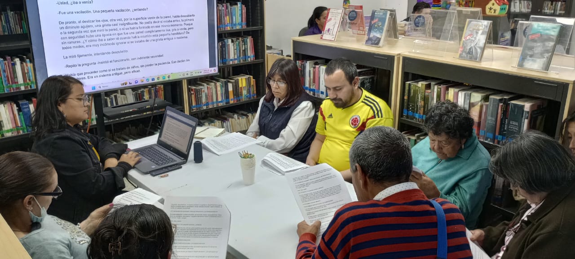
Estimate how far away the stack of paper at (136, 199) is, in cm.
190.5
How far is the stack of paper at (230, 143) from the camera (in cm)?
271.1
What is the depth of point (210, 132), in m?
2.88
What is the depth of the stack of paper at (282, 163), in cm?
232.6
